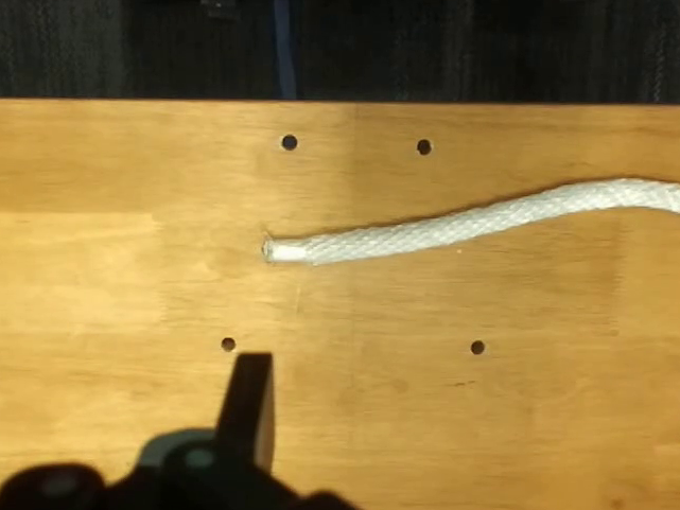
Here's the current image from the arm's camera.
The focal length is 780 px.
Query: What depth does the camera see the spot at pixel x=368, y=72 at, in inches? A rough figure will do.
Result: 48 inches
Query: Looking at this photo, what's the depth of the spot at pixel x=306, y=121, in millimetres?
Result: 468 millimetres
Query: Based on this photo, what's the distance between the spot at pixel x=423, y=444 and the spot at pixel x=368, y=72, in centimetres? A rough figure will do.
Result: 81 centimetres
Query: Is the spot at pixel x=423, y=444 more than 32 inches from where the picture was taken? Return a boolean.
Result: false
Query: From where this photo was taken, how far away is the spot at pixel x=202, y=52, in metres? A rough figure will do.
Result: 1.20 metres
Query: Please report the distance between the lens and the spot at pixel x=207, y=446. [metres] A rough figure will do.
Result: 0.12 metres
